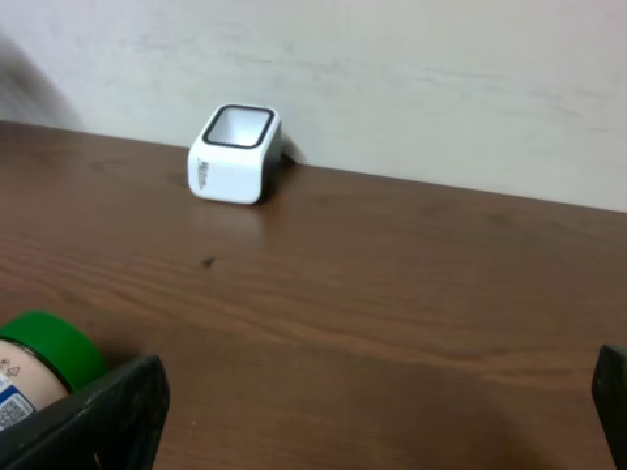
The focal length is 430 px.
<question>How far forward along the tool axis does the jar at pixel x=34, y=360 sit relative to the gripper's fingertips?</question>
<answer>Estimated 9.5 cm.</answer>
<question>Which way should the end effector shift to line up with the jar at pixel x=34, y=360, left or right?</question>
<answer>Hmm, left.</answer>
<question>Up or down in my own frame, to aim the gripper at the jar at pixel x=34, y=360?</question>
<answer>It's down in the gripper's frame.</answer>
